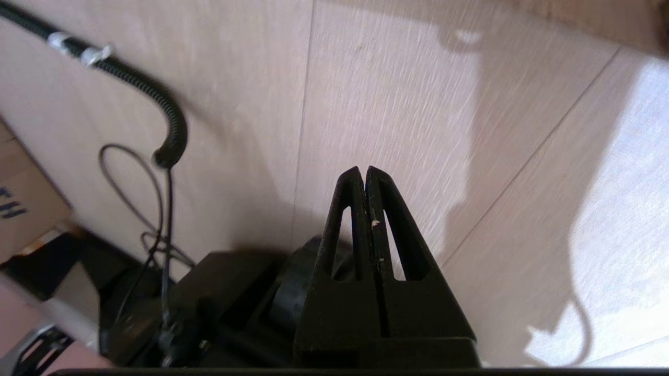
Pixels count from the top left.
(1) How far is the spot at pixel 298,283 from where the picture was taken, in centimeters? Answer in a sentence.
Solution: From the viewpoint of this photo, the spot at pixel 298,283 is 36.6 cm away.
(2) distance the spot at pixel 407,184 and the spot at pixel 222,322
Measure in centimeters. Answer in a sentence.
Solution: The spot at pixel 407,184 and the spot at pixel 222,322 sit about 24.8 cm from each other.
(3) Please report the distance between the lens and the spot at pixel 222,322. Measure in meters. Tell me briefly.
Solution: The spot at pixel 222,322 sits 0.363 m from the camera.
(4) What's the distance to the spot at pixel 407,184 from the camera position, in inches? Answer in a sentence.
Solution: The z-distance from the camera to the spot at pixel 407,184 is 11.9 in.
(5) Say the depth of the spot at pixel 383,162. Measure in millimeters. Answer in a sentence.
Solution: The spot at pixel 383,162 is at a depth of 300 mm.
